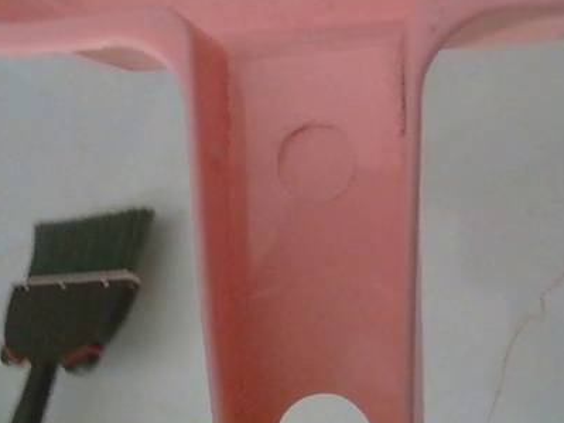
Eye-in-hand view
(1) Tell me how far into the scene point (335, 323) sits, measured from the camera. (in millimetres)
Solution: About 70 mm from the camera.
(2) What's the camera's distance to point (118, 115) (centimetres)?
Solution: Approximately 47.5 cm.
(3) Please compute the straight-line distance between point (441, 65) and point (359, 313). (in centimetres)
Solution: Just about 32.2 cm.
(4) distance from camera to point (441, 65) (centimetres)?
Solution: I'd say 35.9 cm.
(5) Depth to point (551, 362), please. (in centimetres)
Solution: 29.7 cm, roughly.
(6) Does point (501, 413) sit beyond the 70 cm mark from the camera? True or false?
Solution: false
